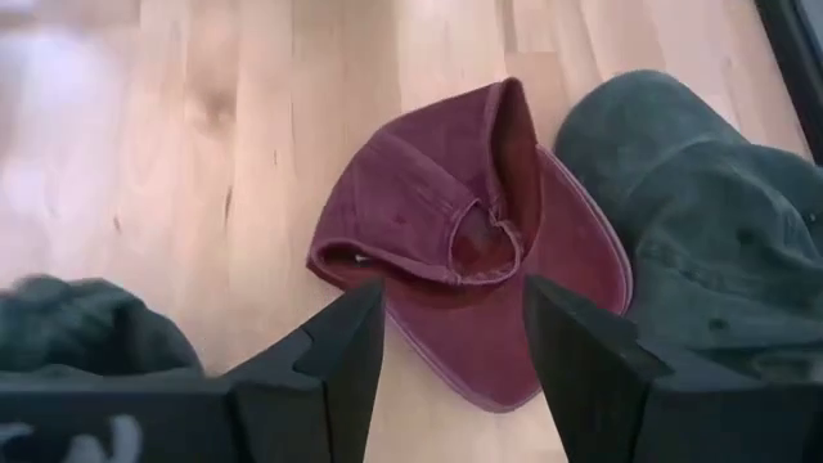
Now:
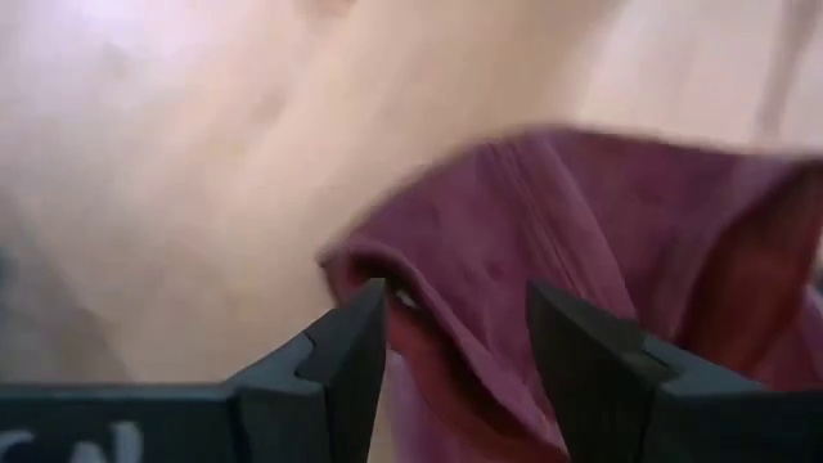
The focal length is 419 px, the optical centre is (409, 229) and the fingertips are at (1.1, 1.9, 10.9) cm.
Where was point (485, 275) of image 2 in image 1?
[396, 225]
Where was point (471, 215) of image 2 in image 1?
[372, 198]
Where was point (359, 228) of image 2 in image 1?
[316, 236]
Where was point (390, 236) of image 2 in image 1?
[335, 231]
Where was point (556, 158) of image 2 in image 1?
[397, 140]
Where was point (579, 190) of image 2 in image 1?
[419, 150]
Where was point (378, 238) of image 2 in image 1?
[329, 236]
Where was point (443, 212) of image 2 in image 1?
[356, 204]
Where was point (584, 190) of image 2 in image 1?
[421, 149]
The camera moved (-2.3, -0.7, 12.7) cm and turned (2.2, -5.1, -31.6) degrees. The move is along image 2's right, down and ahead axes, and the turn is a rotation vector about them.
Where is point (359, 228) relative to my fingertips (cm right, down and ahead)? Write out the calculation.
Same point in image 1: (316, 236)
Lens distortion: small, but there's too little parallax to triangulate reliably
Estimated depth ≈ 19.5 cm
Right of the camera = (x - centre x) * depth / focal length = (359 - 409) * 19.5 / 419 = -2.3 cm
Down from the camera = (y - centre y) * depth / focal length = (228 - 229) * 19.5 / 419 = 0.0 cm
From the fingertips = (right, down, depth) - fingertips = (-2.3, 0.0, 19.5) - (1.1, 1.9, 10.9) = (-3.4, -1.9, 8.6) cm
Between the fingers? no
